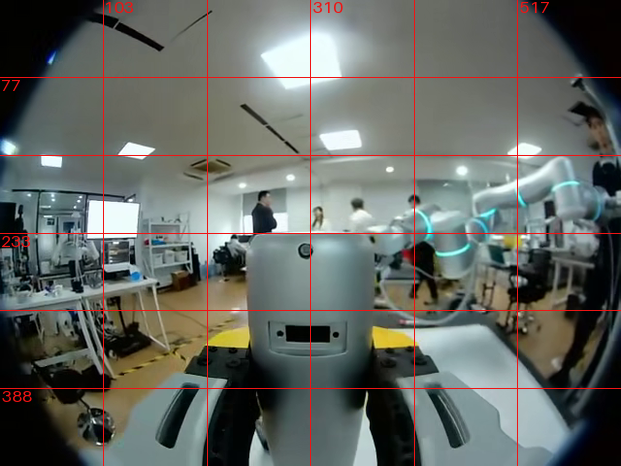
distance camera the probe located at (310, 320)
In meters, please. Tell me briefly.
Depth: 0.07 m.

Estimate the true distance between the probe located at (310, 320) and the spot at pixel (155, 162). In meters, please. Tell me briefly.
approx 4.43 m

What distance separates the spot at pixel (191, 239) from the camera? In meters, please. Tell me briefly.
4.49 m, roughly.

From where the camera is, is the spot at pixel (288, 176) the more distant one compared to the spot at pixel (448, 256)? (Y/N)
Y

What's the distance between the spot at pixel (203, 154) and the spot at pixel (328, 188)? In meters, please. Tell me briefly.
Best guess: 3.18 m.

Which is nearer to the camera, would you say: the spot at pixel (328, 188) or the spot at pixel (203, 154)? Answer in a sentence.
The nearer one is the spot at pixel (203, 154).

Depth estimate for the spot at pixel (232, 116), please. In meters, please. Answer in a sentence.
The spot at pixel (232, 116) sits about 2.16 m away.

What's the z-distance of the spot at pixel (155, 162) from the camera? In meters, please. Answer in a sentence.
I'd estimate 2.86 m.

